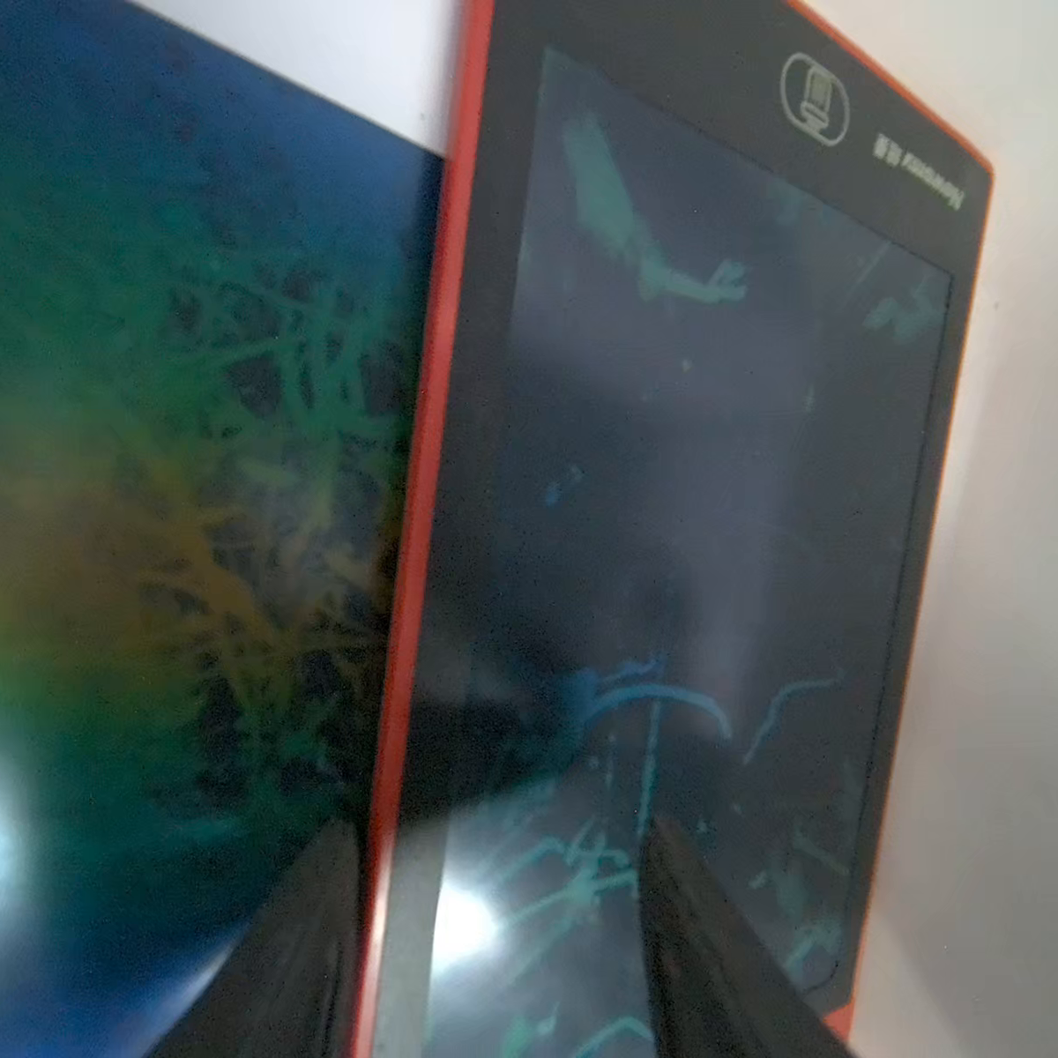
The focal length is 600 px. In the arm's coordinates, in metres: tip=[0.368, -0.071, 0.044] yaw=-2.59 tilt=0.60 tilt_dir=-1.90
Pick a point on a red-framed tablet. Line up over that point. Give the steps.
Red-framed tablet: pixel (715, 211)
Where the gripper would land: (480, 852)
Offset right in the picture ≈ 0.049 m
Offset up in the picture ≈ 0.100 m
Picture right, in the arm's axes = (cos(yaw), sin(yaw)) = (cos(-2.59), sin(-2.59)) = (-0.852, -0.524)
Picture up, in the arm's axes = (-sin(yaw), cos(yaw)) = (0.524, -0.852)
Move = offset right × picture right + offset up × picture up = 0.049 × (-0.852, -0.524) + 0.100 × (0.524, -0.852) = (0.011, -0.111) m
Goal = tip + move = (0.368, -0.071) + (0.011, -0.111) = (0.379, -0.182) m
Distance to move = √(0.011² + (-0.111)²) = 0.112 m
Lined up before the move (within 0.02 m)? 0.112 ≥ 0.02, so no
